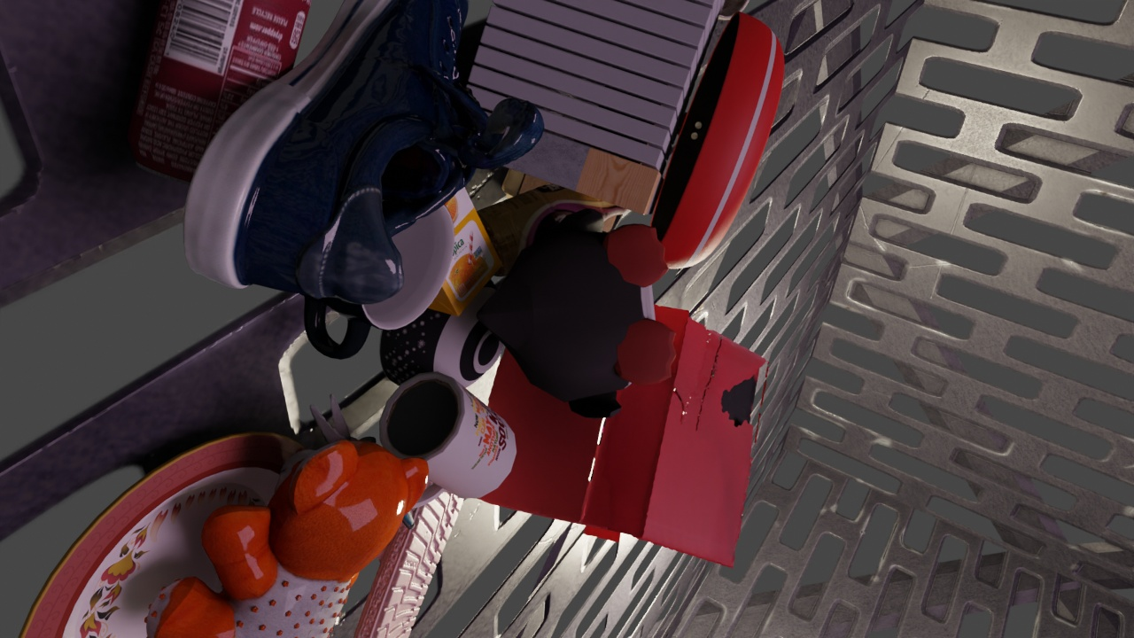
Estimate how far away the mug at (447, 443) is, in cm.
64.4
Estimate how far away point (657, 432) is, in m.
0.69
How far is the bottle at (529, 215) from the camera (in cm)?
70.4
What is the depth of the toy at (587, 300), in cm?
66.6
